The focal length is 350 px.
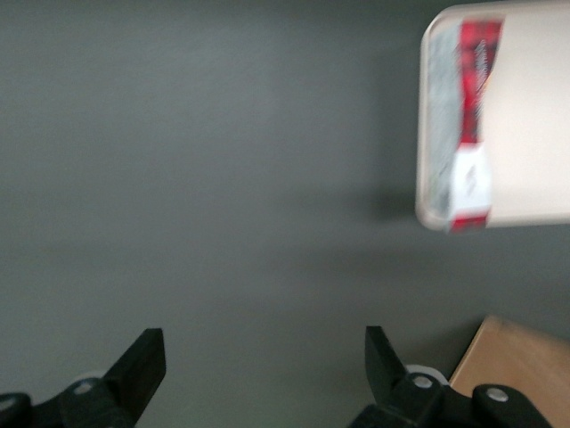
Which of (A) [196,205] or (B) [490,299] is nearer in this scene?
(A) [196,205]

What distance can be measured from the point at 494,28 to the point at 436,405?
0.34 metres

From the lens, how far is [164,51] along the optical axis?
1.360 ft

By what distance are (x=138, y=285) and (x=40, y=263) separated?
5.61 inches

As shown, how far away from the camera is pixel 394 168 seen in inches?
17.68

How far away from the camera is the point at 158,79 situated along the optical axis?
1.389 ft

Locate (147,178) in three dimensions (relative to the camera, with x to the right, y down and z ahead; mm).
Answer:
(-186, -53, 458)

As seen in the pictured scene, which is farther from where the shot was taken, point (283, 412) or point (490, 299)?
point (283, 412)

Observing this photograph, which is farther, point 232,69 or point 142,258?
point 142,258

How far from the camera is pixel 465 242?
1.560ft

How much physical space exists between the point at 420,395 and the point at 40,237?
546mm

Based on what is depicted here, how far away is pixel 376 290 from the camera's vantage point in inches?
19.60

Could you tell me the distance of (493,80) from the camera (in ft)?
1.37

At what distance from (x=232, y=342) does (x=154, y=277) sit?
0.502 ft

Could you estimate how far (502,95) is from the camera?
42.2 cm

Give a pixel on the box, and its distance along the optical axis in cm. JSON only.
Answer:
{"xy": [468, 125], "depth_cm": 34.6}

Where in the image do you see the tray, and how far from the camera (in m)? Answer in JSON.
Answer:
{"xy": [534, 115], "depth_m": 0.427}

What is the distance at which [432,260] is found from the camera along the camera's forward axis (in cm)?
48.4

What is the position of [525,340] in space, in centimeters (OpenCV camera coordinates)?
(33.3, 16.9, 47.9)
